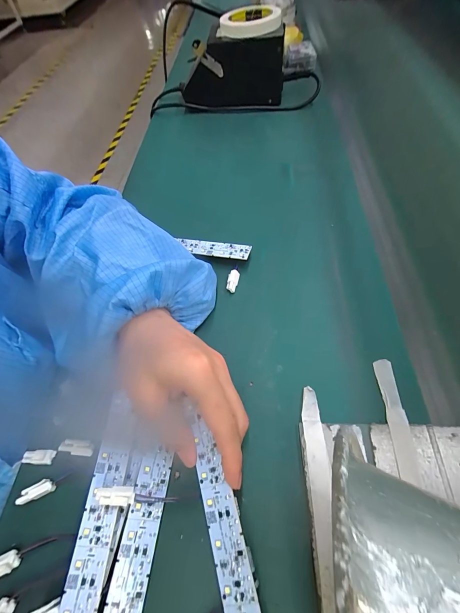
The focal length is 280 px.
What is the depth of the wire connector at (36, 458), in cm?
23.8
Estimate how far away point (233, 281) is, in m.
0.311
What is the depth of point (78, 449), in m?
0.226
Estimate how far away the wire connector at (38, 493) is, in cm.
22.6
